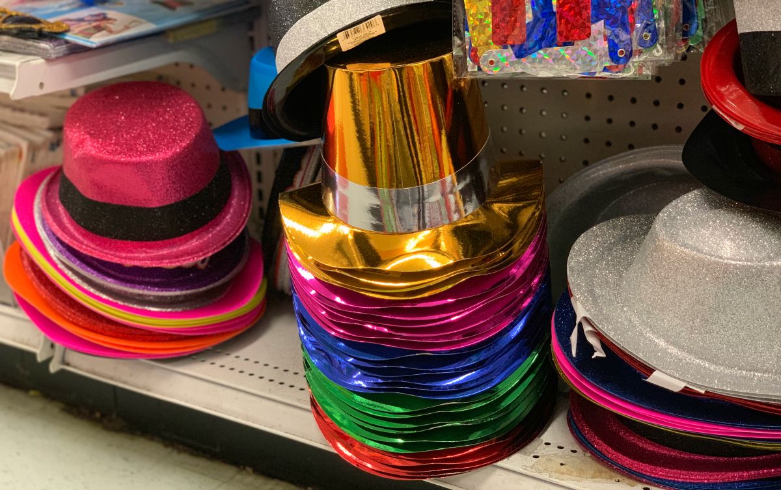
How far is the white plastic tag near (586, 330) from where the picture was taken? The white plastic tag near (586, 330) sits about 39.1 inches away.
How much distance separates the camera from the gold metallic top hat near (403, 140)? That's 38.9 inches.
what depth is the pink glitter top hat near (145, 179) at Estimated at 47.2 inches.
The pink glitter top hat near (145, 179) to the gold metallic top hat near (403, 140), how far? Around 14.1 inches.
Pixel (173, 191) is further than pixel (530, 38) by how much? By about 12.4 inches.
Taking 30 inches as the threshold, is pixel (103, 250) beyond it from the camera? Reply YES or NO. YES
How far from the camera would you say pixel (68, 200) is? Close to 49.4 inches.
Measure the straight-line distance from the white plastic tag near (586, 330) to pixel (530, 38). Best guess: 11.0 inches.
